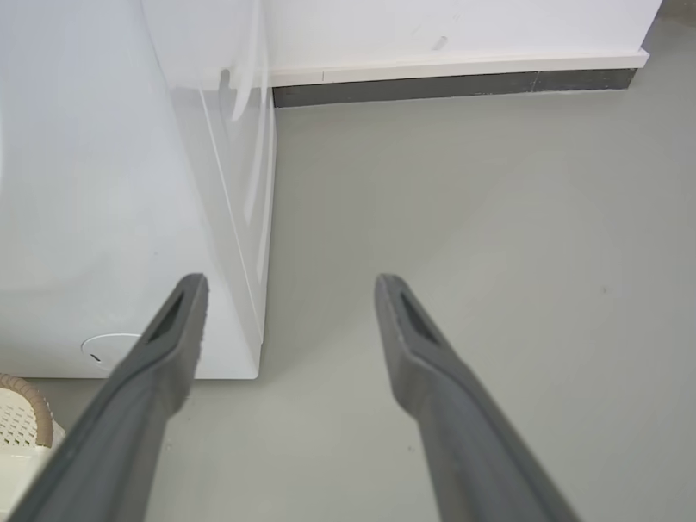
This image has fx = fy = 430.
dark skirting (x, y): (450, 87)
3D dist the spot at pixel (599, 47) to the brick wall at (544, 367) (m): not in view
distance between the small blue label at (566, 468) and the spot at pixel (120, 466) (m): no small blue label in this image
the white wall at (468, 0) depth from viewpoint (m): 0.731
